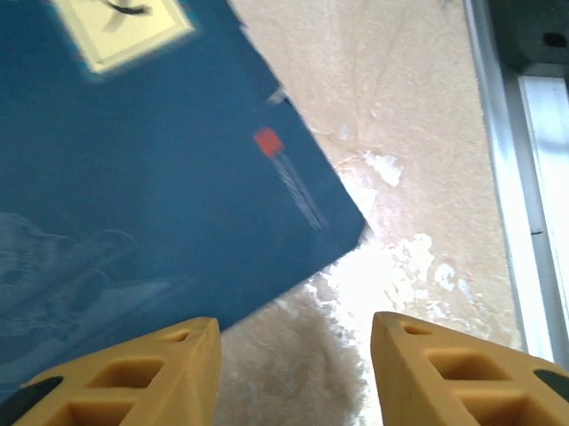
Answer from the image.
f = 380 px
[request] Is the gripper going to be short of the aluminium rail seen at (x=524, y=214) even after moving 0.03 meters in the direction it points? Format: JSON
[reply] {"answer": true}
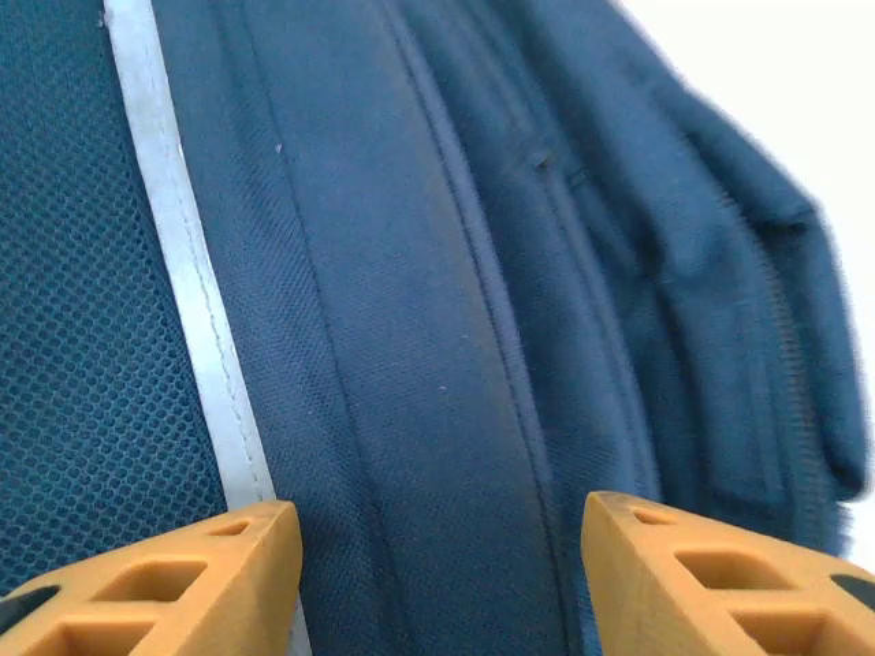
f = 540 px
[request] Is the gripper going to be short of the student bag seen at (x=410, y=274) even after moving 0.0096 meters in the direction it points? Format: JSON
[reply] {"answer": true}
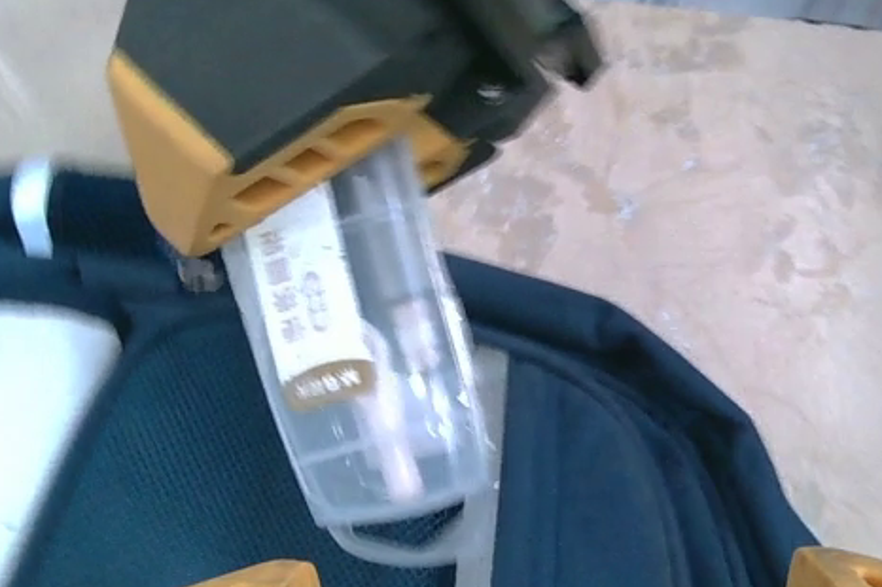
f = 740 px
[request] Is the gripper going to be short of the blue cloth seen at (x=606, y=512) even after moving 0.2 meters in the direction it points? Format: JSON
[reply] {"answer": false}
